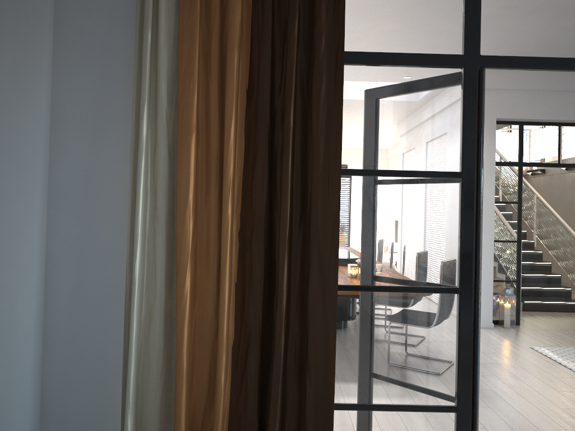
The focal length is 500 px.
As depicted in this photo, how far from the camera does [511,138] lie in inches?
261

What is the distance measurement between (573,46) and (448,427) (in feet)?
5.87

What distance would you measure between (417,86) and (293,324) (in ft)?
3.87

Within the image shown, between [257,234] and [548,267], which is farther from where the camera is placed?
[548,267]

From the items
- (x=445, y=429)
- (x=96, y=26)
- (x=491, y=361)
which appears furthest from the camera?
(x=491, y=361)

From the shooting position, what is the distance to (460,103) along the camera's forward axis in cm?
222

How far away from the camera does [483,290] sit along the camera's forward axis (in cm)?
639

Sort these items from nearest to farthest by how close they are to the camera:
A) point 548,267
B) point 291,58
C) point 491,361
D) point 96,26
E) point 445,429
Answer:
point 291,58 < point 96,26 < point 445,429 < point 491,361 < point 548,267

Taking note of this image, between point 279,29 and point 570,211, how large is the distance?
1035 centimetres

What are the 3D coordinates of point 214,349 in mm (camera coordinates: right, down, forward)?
(-276, 560, 1890)

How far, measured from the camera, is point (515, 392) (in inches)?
160

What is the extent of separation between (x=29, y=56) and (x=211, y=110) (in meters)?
0.68

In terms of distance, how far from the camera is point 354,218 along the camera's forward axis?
87.0 inches

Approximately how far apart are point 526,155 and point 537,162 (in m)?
0.18

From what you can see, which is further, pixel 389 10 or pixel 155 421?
pixel 389 10

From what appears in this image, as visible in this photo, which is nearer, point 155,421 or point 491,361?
point 155,421

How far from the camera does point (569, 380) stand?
4402 millimetres

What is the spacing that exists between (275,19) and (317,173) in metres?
0.63

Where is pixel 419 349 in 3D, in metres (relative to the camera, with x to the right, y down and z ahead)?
(0.59, 0.65, 2.20)

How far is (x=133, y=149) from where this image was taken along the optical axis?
193 centimetres

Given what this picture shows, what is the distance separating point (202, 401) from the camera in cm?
188

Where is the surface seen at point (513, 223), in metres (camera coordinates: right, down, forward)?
(3.00, 0.27, 6.60)

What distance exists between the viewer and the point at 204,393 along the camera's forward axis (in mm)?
1879
